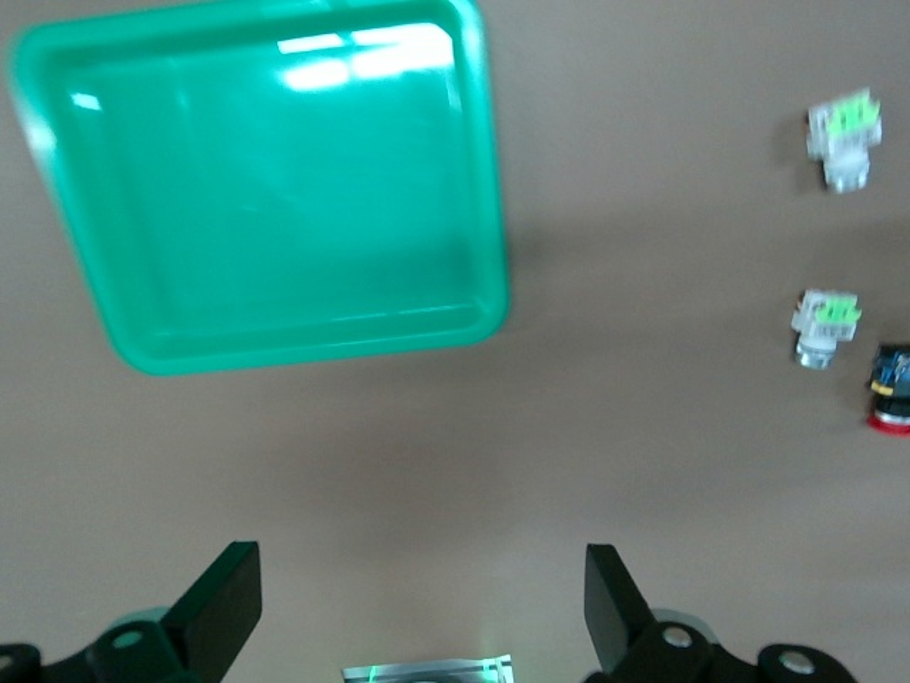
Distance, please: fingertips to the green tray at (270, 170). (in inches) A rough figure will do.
Around 14in

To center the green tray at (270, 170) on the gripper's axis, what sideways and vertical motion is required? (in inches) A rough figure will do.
Left: 5in, up: 7in

